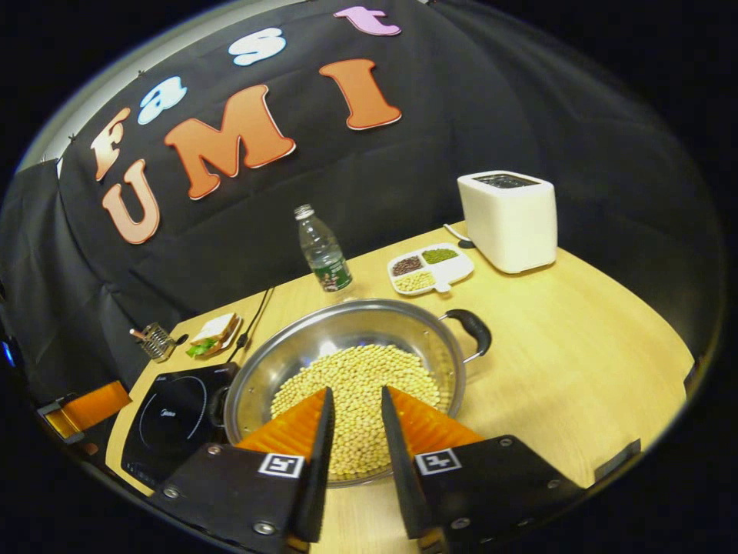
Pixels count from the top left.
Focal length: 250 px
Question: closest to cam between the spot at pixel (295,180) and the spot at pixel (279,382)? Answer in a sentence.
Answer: That would be the spot at pixel (279,382).

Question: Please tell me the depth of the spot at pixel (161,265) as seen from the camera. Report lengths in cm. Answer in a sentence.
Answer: It's roughly 65.6 cm from the lens.

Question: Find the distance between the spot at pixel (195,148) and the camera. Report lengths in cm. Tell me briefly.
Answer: Somewhere near 50.4 cm.

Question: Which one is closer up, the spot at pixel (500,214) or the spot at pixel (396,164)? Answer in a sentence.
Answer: The spot at pixel (500,214) is the nearer one.

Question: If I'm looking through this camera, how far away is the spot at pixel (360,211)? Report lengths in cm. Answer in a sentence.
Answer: The depth is 67.6 cm.

